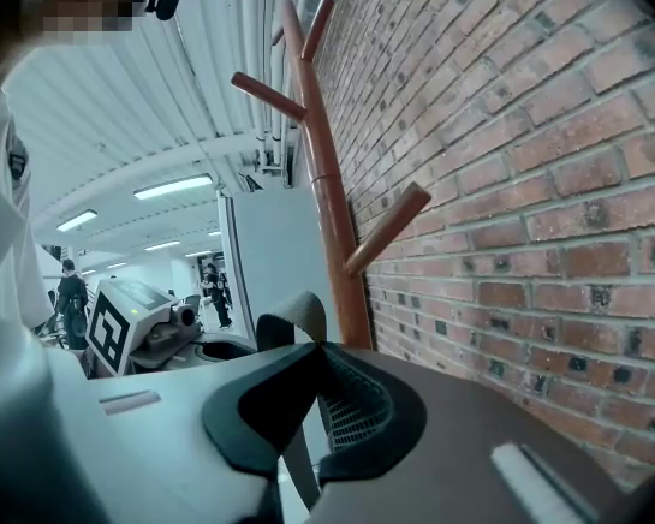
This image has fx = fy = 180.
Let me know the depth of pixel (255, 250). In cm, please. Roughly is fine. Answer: About 69 cm
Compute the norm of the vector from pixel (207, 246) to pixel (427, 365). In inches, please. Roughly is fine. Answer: About 214 in
